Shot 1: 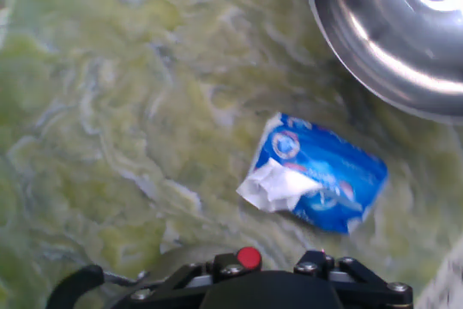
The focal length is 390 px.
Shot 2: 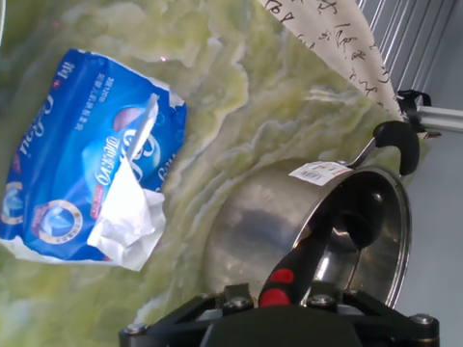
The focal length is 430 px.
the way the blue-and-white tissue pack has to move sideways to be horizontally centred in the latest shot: right.
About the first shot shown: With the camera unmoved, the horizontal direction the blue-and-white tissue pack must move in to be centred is left.
